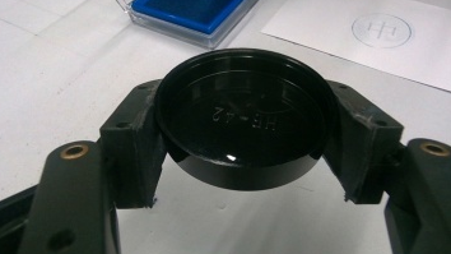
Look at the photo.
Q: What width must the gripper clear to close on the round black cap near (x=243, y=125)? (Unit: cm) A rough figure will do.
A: Around 6 cm across.
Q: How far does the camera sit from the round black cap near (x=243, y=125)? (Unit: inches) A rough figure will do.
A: I'd say 4 in.
